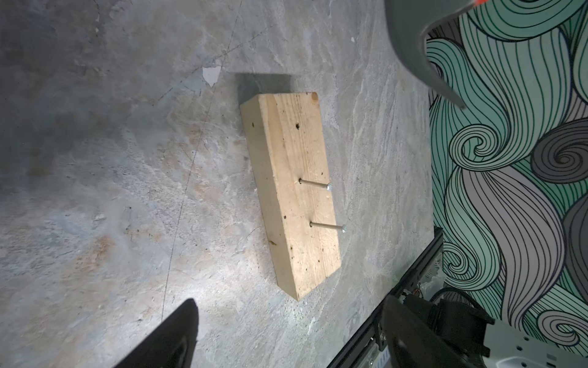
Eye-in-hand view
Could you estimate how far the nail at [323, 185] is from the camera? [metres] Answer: The camera sees the nail at [323, 185] at a depth of 0.231 m.
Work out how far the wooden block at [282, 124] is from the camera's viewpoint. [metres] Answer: From the viewpoint of this photo, the wooden block at [282, 124] is 0.199 m away.
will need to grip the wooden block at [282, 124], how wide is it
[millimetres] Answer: From the image, the width of the wooden block at [282, 124] is estimated at 77 mm.
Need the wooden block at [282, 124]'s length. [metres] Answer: The actual length of the wooden block at [282, 124] is close to 0.198 m.
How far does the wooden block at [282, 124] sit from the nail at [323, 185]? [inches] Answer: In the real scene, the nail at [323, 185] and the wooden block at [282, 124] are separated by 3.1 in, point to point.
